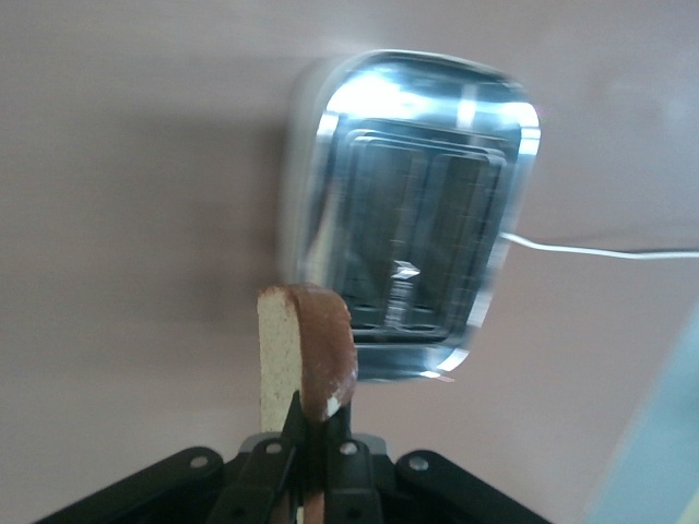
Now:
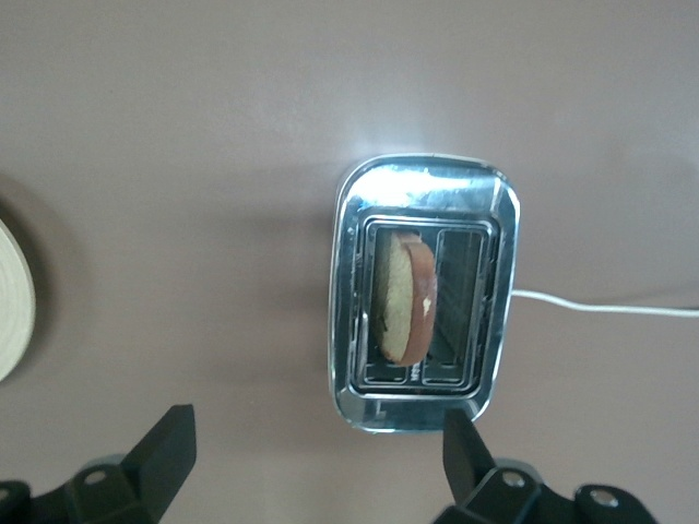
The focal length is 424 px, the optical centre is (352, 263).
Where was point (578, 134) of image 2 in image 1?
[567, 57]
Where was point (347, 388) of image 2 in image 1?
hidden
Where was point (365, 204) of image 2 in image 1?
[352, 114]
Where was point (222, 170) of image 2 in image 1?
[143, 52]
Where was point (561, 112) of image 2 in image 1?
[555, 28]
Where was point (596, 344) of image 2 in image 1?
[545, 282]
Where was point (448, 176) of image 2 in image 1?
[455, 87]
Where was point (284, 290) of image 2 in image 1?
[224, 214]
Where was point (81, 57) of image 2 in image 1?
out of view
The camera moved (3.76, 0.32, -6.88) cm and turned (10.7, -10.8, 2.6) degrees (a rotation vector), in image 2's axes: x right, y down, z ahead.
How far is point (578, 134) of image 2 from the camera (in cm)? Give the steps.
Same point in image 1: (567, 57)
Lens distortion: small
Without the rotation = (567, 57) rotated by (-10.7, 10.8, -2.6) degrees = (649, 119)
Parallax in x = 649 - 578 = 71 px
Pixels from centre = 649 - 352 = 297 px
Depth = (focal length · move right - pixels from centre · move ahead) / parallax = (424 · 3.76 - 297 · (-6.88)) / 71 = (1594.24 - (-2043.36)) / 71 = 3637.6 / 71 = 51.2 cm
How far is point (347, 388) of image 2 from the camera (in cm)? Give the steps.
Same point in image 1: hidden, so can't triangulate
Estimated depth ≈ 37.6 cm
